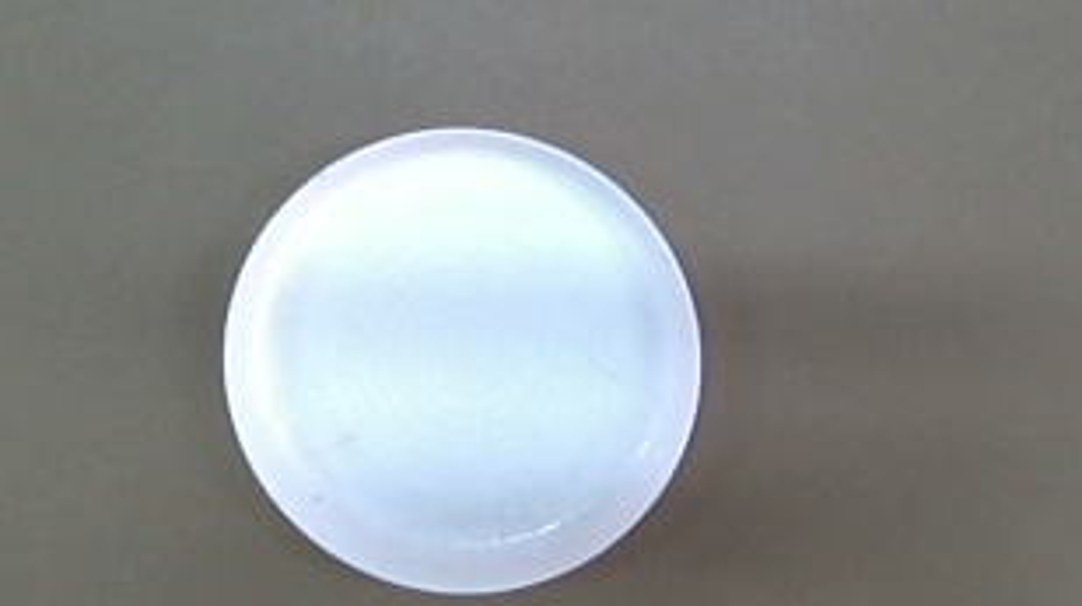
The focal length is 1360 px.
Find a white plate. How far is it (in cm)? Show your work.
Position in the image: (460, 338)
Endpoints: (225, 360), (698, 360)
Size in pixels = 698 - 225 = 473 px
Physical size ≈ 18.5 cm
Distance = focal length × physical size / size in pixels = 1360 × 18.5 / 473 = 53.2 cm
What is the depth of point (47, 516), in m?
0.557
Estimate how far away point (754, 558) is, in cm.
56.6
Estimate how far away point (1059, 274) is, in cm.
54.6
